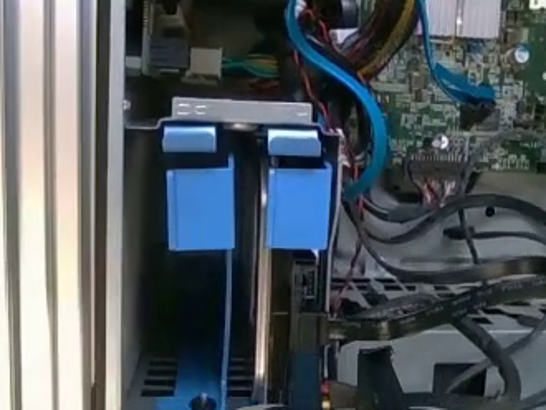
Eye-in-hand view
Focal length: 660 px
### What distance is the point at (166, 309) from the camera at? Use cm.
31 centimetres

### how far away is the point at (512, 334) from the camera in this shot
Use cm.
29 centimetres

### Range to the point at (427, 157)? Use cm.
36 centimetres

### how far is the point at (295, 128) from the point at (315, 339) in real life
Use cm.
7 centimetres

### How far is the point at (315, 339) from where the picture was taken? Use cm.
22 centimetres

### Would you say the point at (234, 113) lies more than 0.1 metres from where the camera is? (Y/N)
Y

